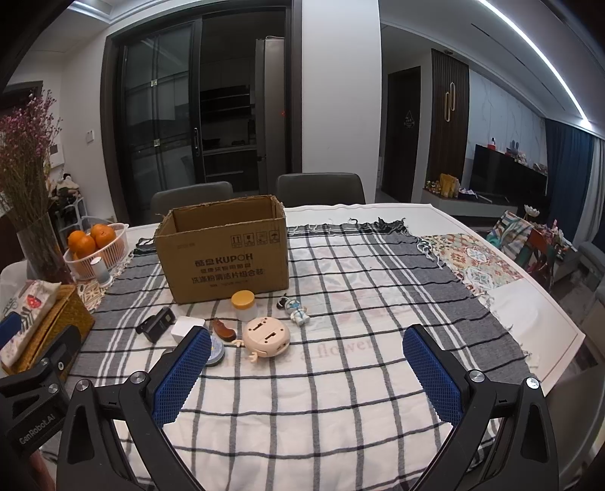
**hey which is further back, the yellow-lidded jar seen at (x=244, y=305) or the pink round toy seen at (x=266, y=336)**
yellow-lidded jar

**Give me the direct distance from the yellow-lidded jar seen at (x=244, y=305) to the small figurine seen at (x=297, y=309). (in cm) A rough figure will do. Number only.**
9

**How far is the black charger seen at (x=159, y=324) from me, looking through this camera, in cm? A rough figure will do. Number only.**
34

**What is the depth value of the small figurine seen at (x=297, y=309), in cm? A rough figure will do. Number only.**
38

